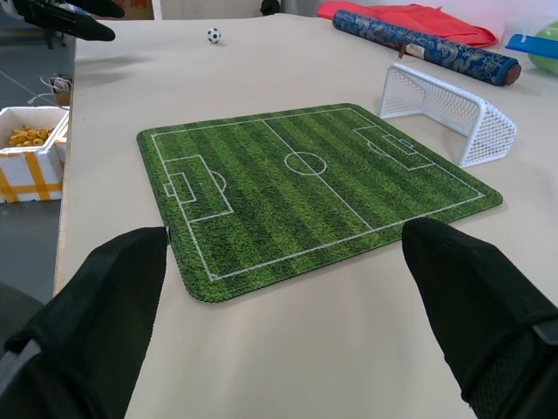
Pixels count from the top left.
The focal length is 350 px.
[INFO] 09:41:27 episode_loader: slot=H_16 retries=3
Order the mat located at (306, 188) and the surface at (418, 41) by distance to the camera: which is closest?
the mat located at (306, 188)

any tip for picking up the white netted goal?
grip the frame gently, don't snag the net

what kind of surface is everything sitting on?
a pale, flat tabletop

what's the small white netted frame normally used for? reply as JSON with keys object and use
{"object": "toy soccer goal", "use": "target to shoot a ball into in a tabletop soccer game"}

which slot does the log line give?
H_16

